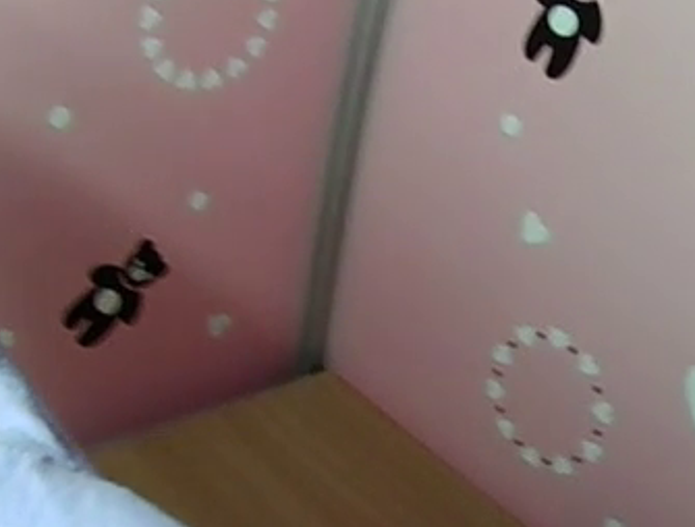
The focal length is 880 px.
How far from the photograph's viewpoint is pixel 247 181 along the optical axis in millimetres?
1059

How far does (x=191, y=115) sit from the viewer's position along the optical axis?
96.8 cm

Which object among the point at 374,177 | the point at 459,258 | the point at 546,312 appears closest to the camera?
the point at 546,312

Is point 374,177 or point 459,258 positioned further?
point 374,177

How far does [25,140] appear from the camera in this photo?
85.1cm

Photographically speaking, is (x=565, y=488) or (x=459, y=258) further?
(x=459, y=258)

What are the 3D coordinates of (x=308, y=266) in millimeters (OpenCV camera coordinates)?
(-54, 4, 1184)

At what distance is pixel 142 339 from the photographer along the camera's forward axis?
1.056 metres

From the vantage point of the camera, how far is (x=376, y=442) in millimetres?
1087

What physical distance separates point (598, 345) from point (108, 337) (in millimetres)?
570

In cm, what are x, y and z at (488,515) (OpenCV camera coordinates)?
(16.0, 29.4, 98.7)

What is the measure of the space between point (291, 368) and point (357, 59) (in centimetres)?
44.6

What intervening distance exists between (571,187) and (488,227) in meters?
0.125

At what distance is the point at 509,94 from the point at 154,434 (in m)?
0.575

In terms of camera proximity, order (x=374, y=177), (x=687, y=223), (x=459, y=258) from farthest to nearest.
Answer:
(x=374, y=177) > (x=459, y=258) > (x=687, y=223)

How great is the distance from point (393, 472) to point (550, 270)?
1.050 feet

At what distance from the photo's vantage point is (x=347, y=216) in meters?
1.157

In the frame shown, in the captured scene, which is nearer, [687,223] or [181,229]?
[687,223]

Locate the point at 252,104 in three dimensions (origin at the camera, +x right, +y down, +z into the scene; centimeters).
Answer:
(-11.7, -18.5, 101.5)

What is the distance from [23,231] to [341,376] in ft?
1.670

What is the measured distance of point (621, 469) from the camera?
2.850 ft

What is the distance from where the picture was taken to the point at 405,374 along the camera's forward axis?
1114 millimetres

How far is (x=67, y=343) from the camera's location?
98.6 centimetres
